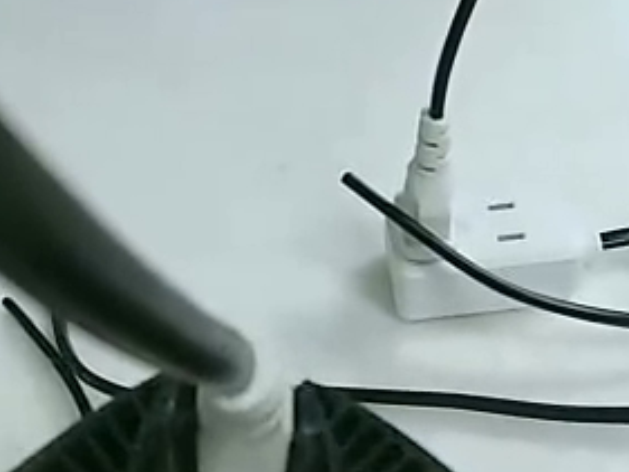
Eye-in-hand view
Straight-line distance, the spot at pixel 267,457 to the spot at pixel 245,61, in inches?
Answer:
They're about 10.7 in apart.
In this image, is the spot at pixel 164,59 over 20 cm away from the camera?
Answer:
yes
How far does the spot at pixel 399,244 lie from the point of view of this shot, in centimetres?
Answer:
The spot at pixel 399,244 sits about 27.3 cm away.
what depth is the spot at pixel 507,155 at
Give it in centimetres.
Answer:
About 32.8 cm from the camera.
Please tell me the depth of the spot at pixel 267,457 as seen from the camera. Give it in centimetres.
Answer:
Estimated at 12.3 cm.
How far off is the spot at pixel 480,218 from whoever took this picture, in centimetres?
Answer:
Around 27.7 cm.
